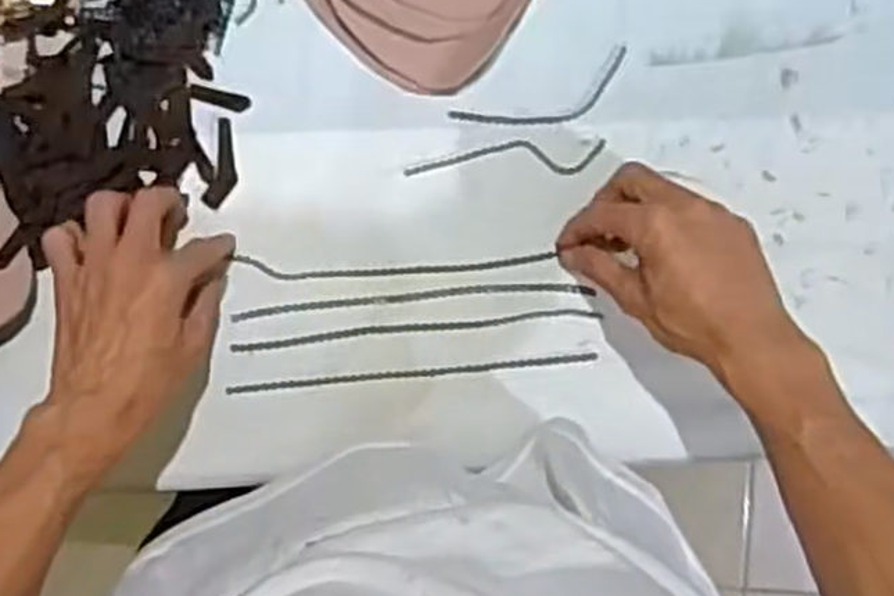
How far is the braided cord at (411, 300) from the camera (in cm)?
67.0
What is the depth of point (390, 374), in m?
0.66
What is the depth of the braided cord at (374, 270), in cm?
67.6
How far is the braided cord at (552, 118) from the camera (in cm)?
67.1
